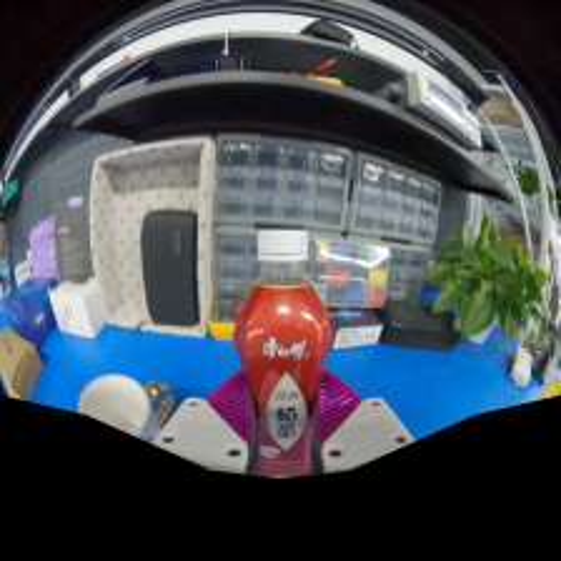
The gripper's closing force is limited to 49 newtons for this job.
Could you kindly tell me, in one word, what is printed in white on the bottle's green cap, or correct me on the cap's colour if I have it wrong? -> White
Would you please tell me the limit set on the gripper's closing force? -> The gripper's closing force is limited to 49 newtons.
Find the depth of point (209,354). -> About 34.9 centimeters
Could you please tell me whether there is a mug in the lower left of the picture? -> Yes, there is.
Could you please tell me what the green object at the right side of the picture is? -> A leafy plant
